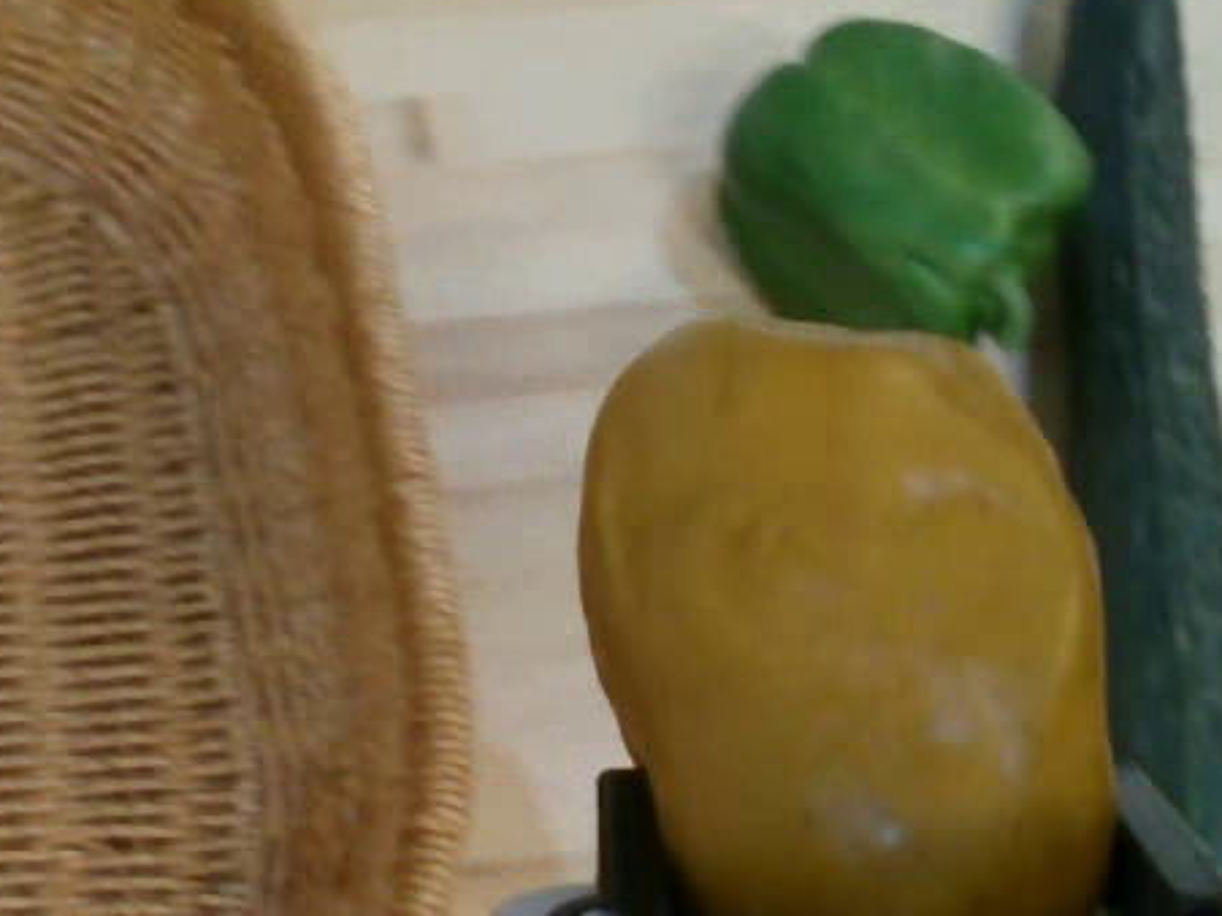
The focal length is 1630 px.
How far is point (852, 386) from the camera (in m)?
0.169
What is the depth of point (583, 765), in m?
0.386
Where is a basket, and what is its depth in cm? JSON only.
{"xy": [1, 573], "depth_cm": 37.7}
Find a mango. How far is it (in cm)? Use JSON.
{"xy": [852, 705], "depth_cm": 15.0}
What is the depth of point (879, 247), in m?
0.374
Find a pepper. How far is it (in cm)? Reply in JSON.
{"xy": [906, 177], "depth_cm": 37.5}
